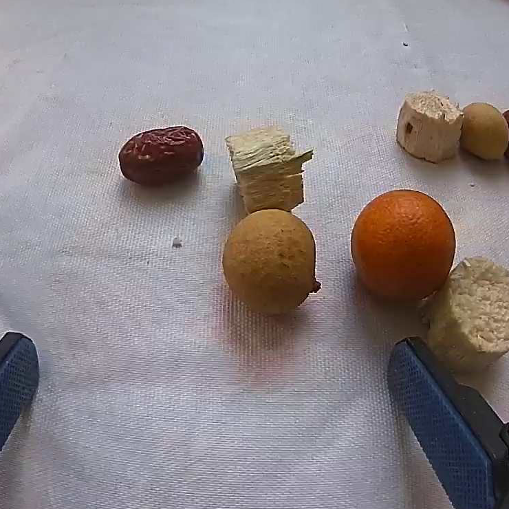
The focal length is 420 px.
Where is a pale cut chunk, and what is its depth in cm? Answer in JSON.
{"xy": [268, 175], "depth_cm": 11.9}
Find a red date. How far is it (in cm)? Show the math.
Position in the image: (161, 155)
Edge pixels: (119, 164), (203, 150)
Size in pixels = √((203 − 119)² + (164 − 150)²) = 85 px
Real size ≈ 2.9 cm
Distance from the camera = focal length × real size ÷ size in pixels = 420 × 2.9 ÷ 85 = 14.3 cm
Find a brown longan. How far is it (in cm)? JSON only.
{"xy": [270, 261], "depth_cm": 10.5}
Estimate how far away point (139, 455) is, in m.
0.10
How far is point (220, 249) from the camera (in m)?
0.13
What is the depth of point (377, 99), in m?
0.18
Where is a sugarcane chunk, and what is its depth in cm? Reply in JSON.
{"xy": [480, 315], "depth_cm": 9.8}
